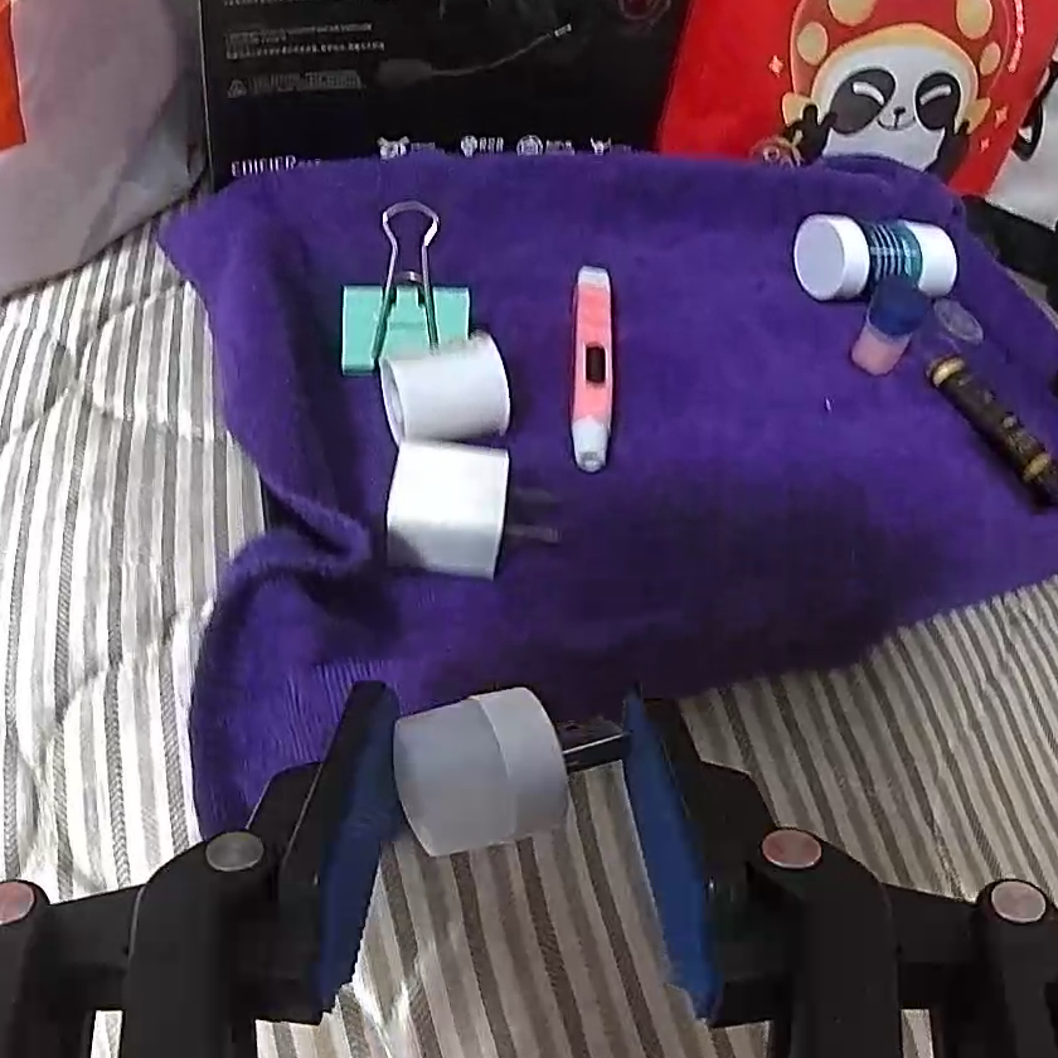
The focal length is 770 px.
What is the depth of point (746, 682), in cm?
19.7
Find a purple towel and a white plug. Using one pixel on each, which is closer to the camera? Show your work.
Purple towel: pixel (712, 490), depth ~ 23.3 cm
White plug: pixel (449, 508), depth ~ 18.6 cm
Comparison: 18.6 < 23.3
Closer: white plug
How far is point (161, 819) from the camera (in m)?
0.159
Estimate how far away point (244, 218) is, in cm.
23.9
